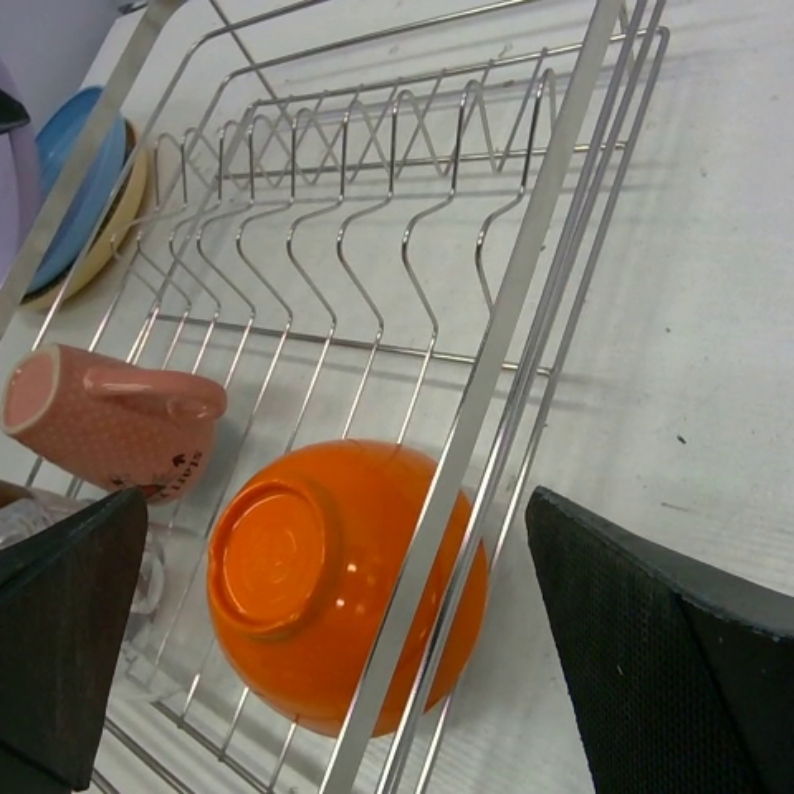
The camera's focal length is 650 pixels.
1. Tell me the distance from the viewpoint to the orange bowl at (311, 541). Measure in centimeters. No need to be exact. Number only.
22
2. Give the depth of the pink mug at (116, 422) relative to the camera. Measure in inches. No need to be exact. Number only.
12
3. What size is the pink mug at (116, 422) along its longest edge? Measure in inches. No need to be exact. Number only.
4
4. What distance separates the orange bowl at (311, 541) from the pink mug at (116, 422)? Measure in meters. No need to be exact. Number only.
0.13
